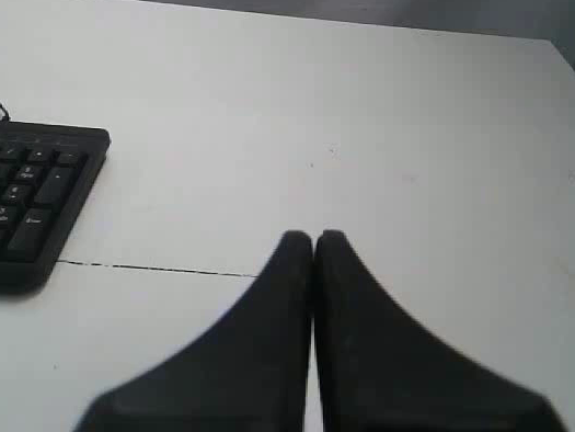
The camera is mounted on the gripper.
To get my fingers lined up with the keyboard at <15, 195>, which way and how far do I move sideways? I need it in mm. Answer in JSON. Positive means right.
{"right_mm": -179}
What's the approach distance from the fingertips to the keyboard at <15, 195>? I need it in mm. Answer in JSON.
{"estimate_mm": 208}
